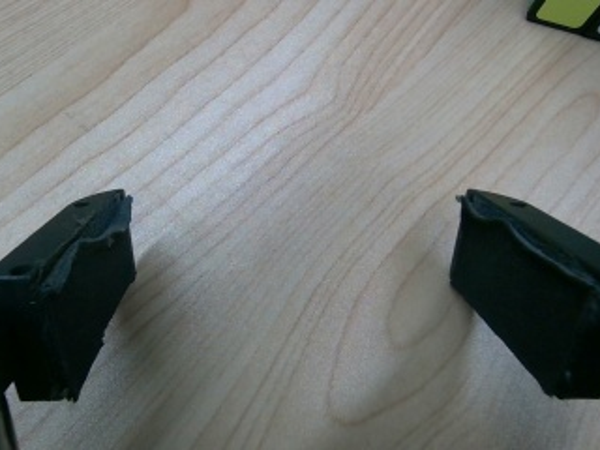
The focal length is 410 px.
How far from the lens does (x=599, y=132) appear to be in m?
0.127

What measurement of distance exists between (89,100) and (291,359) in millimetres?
97

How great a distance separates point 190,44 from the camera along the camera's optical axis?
0.432ft

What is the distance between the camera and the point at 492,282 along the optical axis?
0.274ft

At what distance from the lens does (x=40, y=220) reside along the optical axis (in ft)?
0.342

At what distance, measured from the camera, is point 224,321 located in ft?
0.323

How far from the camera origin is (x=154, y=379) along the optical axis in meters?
0.092

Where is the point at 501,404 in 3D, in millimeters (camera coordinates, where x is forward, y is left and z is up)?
(97, -46, -41)

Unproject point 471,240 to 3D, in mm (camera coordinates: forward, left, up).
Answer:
(89, -36, -3)

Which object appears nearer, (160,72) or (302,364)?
(302,364)

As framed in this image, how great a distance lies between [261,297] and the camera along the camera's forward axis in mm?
101

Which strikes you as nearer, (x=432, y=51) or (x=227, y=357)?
(x=227, y=357)

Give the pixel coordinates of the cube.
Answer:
(599, 17)

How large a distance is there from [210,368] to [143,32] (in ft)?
0.360

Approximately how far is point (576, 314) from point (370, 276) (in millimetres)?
46

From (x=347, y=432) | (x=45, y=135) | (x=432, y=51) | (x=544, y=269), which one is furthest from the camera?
(x=432, y=51)

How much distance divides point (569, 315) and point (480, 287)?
0.072 feet

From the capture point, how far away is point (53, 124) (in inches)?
4.55
